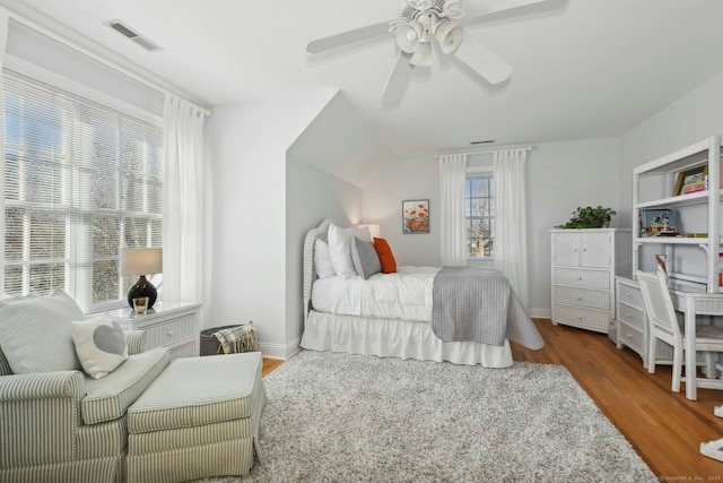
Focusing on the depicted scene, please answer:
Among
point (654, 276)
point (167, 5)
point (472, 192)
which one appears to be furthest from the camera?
point (472, 192)

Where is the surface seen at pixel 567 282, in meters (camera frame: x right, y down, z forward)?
(2.57, 0.51, 4.01)

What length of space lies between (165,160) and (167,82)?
693 millimetres

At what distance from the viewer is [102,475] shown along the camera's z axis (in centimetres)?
136

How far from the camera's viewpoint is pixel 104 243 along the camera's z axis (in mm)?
2473

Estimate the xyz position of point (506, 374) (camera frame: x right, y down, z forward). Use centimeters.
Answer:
(118, 108, 261)

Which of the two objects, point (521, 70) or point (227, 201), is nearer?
point (521, 70)

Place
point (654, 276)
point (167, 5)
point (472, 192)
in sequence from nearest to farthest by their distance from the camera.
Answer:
point (167, 5), point (654, 276), point (472, 192)

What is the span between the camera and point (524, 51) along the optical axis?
7.64ft

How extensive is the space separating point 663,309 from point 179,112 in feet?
14.1

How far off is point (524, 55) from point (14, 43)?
331 centimetres

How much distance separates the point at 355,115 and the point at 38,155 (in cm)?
262

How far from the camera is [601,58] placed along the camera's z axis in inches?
95.5

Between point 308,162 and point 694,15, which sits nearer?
point 694,15

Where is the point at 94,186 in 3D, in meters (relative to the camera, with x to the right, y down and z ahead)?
(-1.98, -0.41, 2.39)

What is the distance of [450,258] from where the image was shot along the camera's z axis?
485 cm

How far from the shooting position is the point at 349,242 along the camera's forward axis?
338 centimetres

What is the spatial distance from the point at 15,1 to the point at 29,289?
168 cm

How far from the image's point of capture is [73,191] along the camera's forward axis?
2.25 m

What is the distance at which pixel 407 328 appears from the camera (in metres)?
2.96

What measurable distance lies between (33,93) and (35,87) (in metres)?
0.04

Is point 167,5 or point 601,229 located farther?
point 601,229

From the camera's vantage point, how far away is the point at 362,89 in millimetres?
2963
